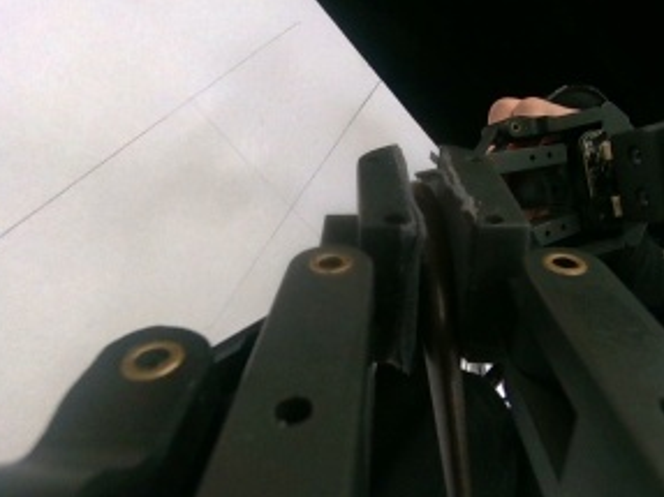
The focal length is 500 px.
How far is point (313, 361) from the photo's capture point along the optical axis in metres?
0.061

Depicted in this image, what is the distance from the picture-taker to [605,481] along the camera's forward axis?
0.053 metres

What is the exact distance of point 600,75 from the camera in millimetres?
1065

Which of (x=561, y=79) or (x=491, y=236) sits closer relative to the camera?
(x=491, y=236)

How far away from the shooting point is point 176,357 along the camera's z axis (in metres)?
0.065

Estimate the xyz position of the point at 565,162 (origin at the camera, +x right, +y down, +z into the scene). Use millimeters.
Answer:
(113, -41, 232)

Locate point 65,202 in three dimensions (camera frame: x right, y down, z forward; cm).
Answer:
(-11.7, -2.1, 23.6)

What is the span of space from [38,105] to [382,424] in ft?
0.833

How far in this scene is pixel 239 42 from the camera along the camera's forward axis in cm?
37.6

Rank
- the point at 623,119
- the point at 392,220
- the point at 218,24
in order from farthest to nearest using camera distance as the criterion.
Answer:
1. the point at 218,24
2. the point at 623,119
3. the point at 392,220

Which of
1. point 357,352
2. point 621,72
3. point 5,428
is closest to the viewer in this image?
point 357,352

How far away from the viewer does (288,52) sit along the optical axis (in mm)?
417

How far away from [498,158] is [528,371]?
0.156 metres

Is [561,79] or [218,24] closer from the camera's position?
[218,24]

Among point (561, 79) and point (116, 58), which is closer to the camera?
point (116, 58)

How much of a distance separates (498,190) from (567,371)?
4.2cm

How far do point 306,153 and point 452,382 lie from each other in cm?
30.6

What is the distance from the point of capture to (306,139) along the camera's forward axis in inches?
15.23

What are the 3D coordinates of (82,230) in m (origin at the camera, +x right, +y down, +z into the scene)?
(-0.110, -0.008, 0.237)

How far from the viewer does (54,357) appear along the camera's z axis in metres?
0.208

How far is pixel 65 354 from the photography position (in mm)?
211

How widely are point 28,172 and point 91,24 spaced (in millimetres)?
105

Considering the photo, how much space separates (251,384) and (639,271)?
362mm
